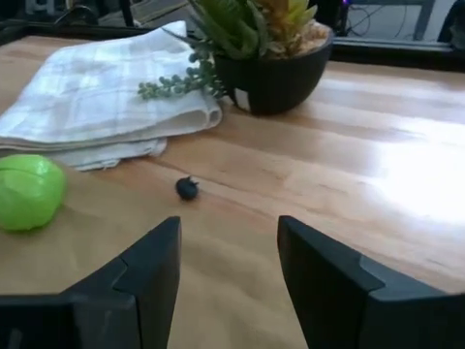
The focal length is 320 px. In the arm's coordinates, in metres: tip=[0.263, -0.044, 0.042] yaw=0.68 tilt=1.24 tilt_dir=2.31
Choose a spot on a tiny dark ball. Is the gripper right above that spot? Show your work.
Tiny dark ball: pixel (188, 189)
Going straight down, the gripper lands at: (245, 313)
Offset right in the picture ≈ -0.030 m
Offset up in the picture ≈ 0.082 m
Picture right, in the arm's axes = (cos(yaw), sin(yaw)) = (cos(0.68), sin(0.68)) = (0.778, 0.629)
Picture up, in the arm's axes = (-sin(yaw), cos(yaw)) = (-0.629, 0.778)
Move = offset right · picture right + offset up · picture up = -0.030 · (0.778, 0.629) + 0.082 · (-0.629, 0.778) = (-0.075, 0.045) m
New position = tip + move = (0.263, -0.044) + (-0.075, 0.045) = (0.188, 0.001) m
Distance to move = √((-0.075)² + 0.045²) = 0.087 m
Lined up (within 0.02 m)? 0.087 ≥ 0.02, so no
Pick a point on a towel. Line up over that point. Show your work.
Towel: pixel (79, 120)
Going straight down, the gripper lands at: (245, 313)
Offset right in the picture ≈ -0.126 m
Offset up in the picture ≈ 0.166 m
Picture right, in the arm's axes = (cos(yaw), sin(yaw)) = (cos(0.68), sin(0.68)) = (0.778, 0.629)
Picture up, in the arm's axes = (-sin(yaw), cos(yaw)) = (-0.629, 0.778)
Move = offset right · picture right + offset up · picture up = -0.126 · (0.778, 0.629) + 0.166 · (-0.629, 0.778) = (-0.202, 0.050) m
New position = tip + move = (0.263, -0.044) + (-0.202, 0.050) = (0.061, 0.006) m
Distance to move = √((-0.202)² + 0.050²) = 0.208 m
Already lined up (within 0.02 m)? 0.208 ≥ 0.02, so no
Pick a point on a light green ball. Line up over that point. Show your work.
Light green ball: pixel (24, 185)
Going straight down, the gripper lands at: (245, 313)
Offset right in the picture ≈ -0.125 m
Offset up in the picture ≈ 0.069 m
Picture right, in the arm's axes = (cos(yaw), sin(yaw)) = (cos(0.68), sin(0.68)) = (0.778, 0.629)
Picture up, in the arm's axes = (-sin(yaw), cos(yaw)) = (-0.629, 0.778)
Move = offset right · picture right + offset up · picture up = -0.125 · (0.778, 0.629) + 0.069 · (-0.629, 0.778) = (-0.141, -0.025) m
New position = tip + move = (0.263, -0.044) + (-0.141, -0.025) = (0.122, -0.069) m
Distance to move = √((-0.141)² + (-0.025)²) = 0.143 m
Already lined up (within 0.02 m)? 0.143 ≥ 0.02, so no
